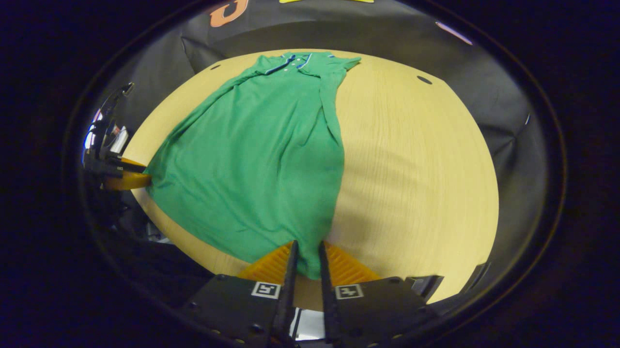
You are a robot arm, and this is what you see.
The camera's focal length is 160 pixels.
Estimate how far from the lens the shirt at x=261, y=154 is. Use mm.
around 181 millimetres
Does pixel x=300, y=66 or pixel x=238, y=210 sit farther from the camera?
pixel x=300, y=66
What depth does the camera see pixel x=345, y=134 at in mm?
around 190 millimetres
Tell me how far it is between pixel x=356, y=257 and the shirt at x=261, y=154. Use mm.
around 170 millimetres
Determine whether pixel x=412, y=174 or pixel x=356, y=257 is closer to the camera.
pixel x=356, y=257
